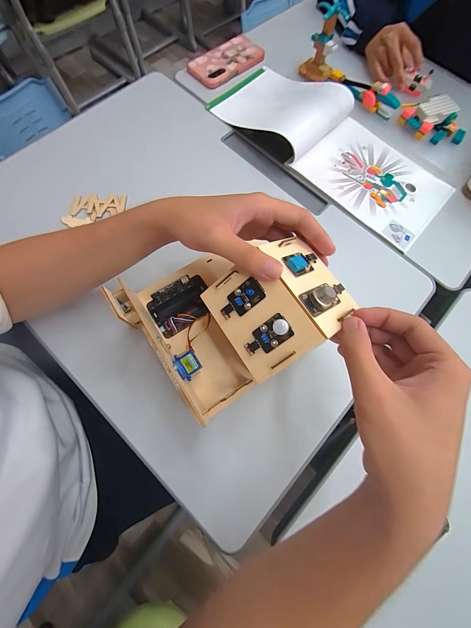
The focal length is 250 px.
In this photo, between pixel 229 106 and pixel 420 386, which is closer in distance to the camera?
pixel 420 386

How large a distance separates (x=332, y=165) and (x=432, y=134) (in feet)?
0.717

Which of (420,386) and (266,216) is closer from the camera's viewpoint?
(420,386)

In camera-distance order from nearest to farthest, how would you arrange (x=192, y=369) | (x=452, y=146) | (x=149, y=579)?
1. (x=192, y=369)
2. (x=452, y=146)
3. (x=149, y=579)

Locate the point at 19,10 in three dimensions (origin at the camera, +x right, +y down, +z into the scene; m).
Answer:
(-0.741, -1.048, 0.833)

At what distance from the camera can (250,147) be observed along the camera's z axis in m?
0.463

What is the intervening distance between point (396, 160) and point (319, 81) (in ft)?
0.728

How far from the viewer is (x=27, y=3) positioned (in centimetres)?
82.4

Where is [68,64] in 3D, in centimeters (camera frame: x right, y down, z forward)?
(-96.5, -144.6, 140.6)

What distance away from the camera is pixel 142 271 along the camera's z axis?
0.409 m

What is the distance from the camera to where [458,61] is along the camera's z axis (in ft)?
1.812

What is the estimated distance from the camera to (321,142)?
44.8cm

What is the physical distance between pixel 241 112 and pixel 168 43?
5.272 feet

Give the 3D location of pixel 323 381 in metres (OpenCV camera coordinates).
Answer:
(0.124, 0.093, 0.352)

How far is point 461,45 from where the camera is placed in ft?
1.748

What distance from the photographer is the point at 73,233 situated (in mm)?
273

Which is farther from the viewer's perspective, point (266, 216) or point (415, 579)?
point (415, 579)

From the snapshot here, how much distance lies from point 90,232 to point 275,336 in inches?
8.78

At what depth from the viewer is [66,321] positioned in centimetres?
37.0

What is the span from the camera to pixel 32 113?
105.3cm

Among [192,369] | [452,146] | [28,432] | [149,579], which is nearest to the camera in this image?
[192,369]

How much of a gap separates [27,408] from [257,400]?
315mm

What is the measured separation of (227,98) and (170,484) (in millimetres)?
672
